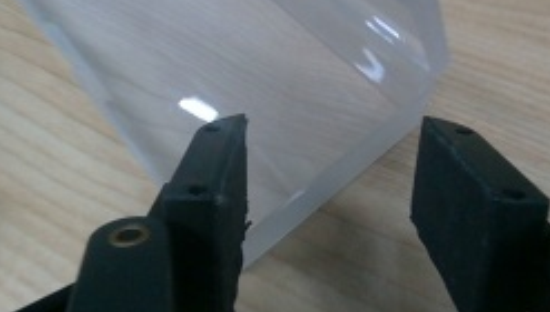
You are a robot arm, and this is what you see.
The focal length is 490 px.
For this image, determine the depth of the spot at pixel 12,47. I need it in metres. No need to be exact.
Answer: 0.17 m
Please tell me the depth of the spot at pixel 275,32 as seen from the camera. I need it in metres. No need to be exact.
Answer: 0.16 m
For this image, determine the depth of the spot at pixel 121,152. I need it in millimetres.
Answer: 146 mm
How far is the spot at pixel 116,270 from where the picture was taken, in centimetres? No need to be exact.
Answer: 6 cm
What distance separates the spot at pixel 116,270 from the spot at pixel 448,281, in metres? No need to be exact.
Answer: 0.06 m
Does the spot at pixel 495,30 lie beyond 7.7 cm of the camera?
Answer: yes
